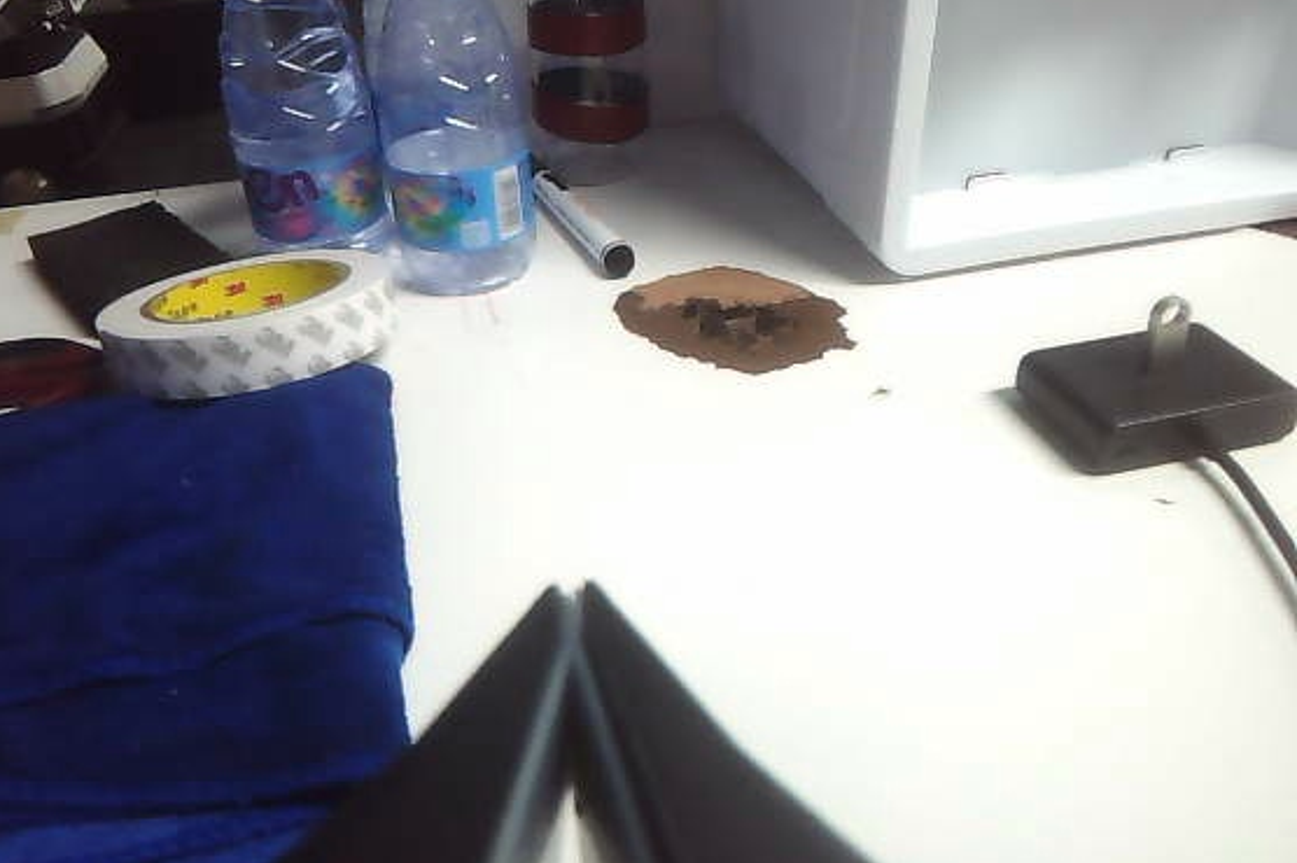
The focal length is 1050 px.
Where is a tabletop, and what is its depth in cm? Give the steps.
Pixel: (784, 560)
Edges: (407, 517), (1249, 517)
Apparent size = 1249 - 407 = 842 px
Physical size: about 27.1 cm
Depth = focal length * physical size / apparent size = 1050 * 27.1 / 842 = 33.8 cm
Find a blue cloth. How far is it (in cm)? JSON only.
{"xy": [106, 584], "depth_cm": 32.3}
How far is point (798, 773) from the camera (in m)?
0.272
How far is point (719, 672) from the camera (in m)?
0.300
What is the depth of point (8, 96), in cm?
234.6
